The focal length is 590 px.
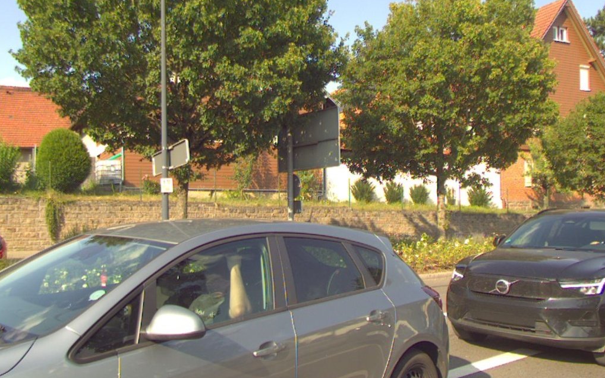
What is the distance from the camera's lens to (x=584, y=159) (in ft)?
84.7

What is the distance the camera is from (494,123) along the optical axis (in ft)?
62.4

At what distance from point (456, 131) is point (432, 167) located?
4.62 ft

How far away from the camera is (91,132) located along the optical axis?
1306cm

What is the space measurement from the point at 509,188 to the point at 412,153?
19.3 meters

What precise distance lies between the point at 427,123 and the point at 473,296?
493 inches

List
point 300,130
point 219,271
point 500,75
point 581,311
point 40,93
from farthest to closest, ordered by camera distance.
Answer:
point 500,75 > point 300,130 > point 40,93 > point 581,311 > point 219,271

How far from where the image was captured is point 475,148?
69.4 ft

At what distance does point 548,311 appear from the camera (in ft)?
20.3

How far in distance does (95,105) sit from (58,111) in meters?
1.14

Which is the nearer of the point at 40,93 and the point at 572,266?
the point at 572,266

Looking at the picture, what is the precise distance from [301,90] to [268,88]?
0.71 meters

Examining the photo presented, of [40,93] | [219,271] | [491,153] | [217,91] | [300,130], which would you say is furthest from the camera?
[491,153]

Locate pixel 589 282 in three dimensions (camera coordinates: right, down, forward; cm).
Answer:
(283, 90, 613)

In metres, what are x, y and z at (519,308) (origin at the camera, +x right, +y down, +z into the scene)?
(2.23, 1.20, 6.33)

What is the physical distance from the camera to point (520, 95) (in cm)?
1785

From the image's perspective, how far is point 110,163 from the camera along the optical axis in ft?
82.4

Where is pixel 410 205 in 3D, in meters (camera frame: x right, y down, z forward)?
(5.12, 0.81, 28.94)

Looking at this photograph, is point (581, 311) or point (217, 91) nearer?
point (581, 311)

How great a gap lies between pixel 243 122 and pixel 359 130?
23.1ft

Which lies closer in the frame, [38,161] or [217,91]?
[217,91]

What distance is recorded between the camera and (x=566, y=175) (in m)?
26.4

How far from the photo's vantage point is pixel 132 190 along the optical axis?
82.4 feet
